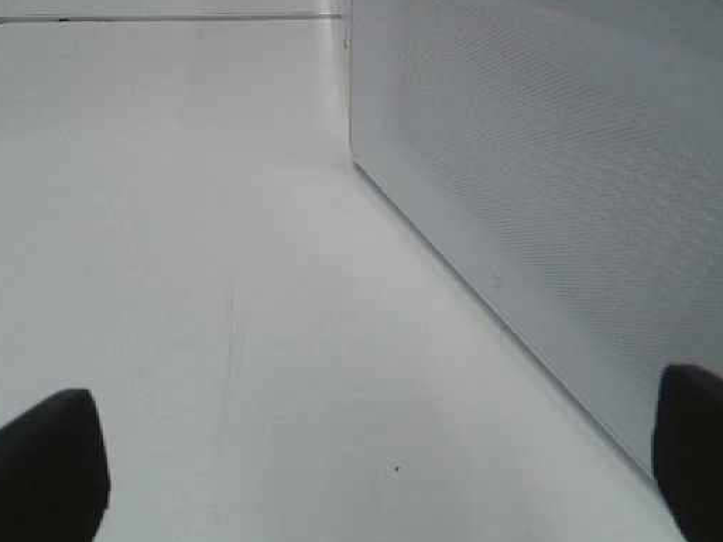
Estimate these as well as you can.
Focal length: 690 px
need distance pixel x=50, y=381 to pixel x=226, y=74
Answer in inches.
Around 12.9in
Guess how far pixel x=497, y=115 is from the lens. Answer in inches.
Around 14.3in
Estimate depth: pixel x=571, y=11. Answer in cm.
Around 29.1cm
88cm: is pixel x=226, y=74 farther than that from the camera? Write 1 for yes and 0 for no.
0
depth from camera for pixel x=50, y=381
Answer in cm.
Around 41.7cm
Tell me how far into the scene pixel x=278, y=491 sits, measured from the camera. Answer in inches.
Around 14.7in
